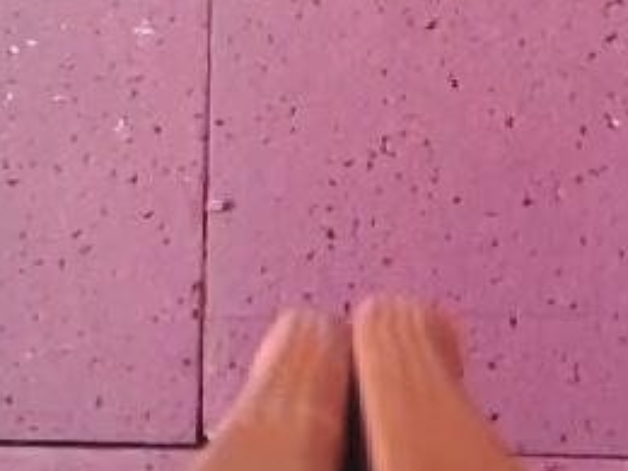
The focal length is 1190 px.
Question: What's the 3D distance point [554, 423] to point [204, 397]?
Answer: About 7.5 centimeters

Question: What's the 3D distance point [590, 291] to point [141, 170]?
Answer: About 10.4 centimeters

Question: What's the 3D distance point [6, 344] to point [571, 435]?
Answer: About 12.8 centimeters

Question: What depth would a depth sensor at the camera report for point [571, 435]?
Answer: About 24.8 centimeters

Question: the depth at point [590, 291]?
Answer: About 24.8 centimeters

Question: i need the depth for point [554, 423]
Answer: About 24.8 centimeters

